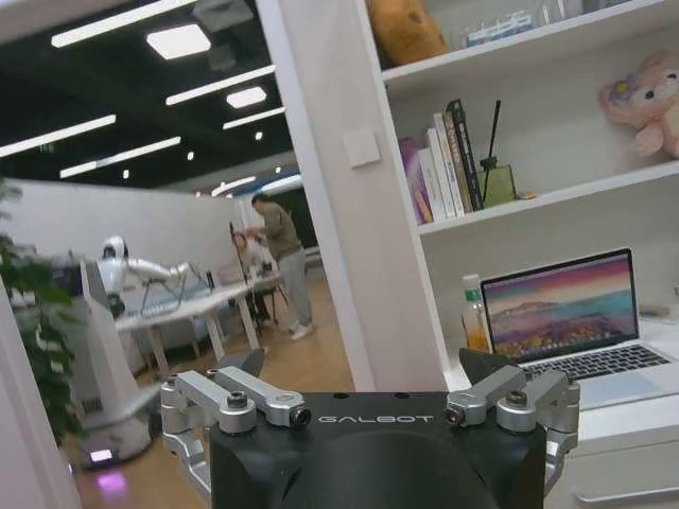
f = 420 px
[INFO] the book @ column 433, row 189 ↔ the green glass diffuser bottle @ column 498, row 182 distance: 17.1 centimeters
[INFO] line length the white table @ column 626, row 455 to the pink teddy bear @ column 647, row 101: 82.8 centimeters
